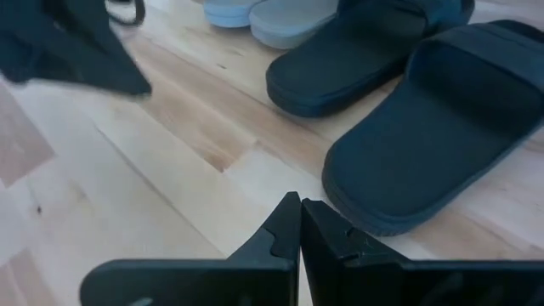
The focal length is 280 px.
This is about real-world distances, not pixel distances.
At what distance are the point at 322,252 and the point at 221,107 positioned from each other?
0.221 metres

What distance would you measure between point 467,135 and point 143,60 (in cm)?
34.3

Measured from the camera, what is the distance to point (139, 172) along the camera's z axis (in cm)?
23.6

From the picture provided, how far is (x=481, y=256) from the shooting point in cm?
16.6

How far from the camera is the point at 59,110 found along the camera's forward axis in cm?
30.0

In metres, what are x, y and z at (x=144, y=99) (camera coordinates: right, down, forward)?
(-0.138, -0.060, 0.292)

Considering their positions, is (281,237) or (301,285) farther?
(301,285)

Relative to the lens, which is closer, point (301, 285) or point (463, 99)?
point (301, 285)

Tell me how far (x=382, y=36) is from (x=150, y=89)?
217mm

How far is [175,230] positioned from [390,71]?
0.730ft

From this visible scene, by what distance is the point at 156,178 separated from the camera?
230mm

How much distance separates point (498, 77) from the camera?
0.207 metres

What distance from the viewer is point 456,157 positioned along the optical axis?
6.87 inches

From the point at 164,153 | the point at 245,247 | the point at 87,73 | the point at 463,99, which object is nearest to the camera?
the point at 245,247

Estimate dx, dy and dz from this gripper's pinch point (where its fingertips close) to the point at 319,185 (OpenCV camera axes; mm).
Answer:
(24, 5, 98)

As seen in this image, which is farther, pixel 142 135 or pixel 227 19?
pixel 227 19

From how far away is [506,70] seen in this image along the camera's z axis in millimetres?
174

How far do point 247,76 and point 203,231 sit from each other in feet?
0.553

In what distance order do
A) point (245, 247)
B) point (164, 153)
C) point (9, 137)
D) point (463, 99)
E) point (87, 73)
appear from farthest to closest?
point (9, 137) → point (164, 153) → point (463, 99) → point (87, 73) → point (245, 247)

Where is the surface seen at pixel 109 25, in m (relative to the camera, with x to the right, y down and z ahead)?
(-0.093, -0.073, 0.154)

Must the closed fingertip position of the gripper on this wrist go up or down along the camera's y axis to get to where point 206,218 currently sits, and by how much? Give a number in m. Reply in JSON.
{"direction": "down", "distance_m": 0.029}

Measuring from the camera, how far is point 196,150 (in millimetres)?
243

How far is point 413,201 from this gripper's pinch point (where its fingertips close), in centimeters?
9.0

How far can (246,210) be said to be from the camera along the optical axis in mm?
203

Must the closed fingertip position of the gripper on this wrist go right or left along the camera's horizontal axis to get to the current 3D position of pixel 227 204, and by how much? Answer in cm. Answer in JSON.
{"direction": "left", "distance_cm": 4.5}

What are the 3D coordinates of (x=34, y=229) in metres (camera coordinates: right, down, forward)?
(-0.189, 0.059, 0.215)

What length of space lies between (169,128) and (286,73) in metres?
0.121
